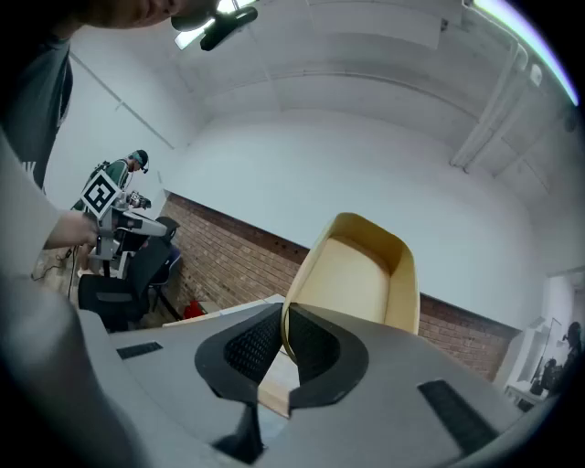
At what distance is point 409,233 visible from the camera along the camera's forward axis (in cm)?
86.0

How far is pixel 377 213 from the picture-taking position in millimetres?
960

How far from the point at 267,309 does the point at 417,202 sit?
1.38 m

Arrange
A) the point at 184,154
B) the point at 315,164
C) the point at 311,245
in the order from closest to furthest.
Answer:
1. the point at 311,245
2. the point at 315,164
3. the point at 184,154

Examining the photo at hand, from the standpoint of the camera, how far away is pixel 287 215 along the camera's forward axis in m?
1.12

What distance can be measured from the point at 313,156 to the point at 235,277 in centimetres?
138.2

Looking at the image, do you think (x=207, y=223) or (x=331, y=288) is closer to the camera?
(x=331, y=288)

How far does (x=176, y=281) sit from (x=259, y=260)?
1194 mm

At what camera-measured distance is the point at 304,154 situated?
4.171ft

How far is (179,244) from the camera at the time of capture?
152.1 centimetres

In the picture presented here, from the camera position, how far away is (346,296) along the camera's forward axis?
13.9 cm

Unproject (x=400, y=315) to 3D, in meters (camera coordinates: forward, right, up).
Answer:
(0.125, 0.131, -0.099)

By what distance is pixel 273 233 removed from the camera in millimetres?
1106

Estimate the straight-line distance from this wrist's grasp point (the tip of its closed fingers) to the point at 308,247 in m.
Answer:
0.91

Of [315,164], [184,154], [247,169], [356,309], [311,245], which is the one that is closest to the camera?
[356,309]

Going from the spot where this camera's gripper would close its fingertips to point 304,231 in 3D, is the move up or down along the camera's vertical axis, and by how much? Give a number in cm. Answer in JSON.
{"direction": "up", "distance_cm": 6.7}

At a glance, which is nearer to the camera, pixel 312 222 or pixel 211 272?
pixel 312 222

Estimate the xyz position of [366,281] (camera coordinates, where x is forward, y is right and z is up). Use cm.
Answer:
(15.0, 9.0, -5.9)

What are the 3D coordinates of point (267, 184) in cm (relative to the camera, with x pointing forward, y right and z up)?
(125.8, -22.8, 46.9)

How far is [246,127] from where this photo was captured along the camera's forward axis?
1.67 m

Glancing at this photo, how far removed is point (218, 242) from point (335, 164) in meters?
1.42

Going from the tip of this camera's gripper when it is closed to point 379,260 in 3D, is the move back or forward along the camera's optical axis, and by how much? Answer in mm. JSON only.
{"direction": "forward", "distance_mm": 61}

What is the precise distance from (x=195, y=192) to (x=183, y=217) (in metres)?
0.44

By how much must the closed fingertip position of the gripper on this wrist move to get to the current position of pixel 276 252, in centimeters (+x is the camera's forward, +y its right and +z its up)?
(109.4, -12.4, -11.7)

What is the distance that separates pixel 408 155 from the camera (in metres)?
1.03

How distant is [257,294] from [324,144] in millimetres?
1585

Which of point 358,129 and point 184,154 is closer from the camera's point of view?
point 358,129
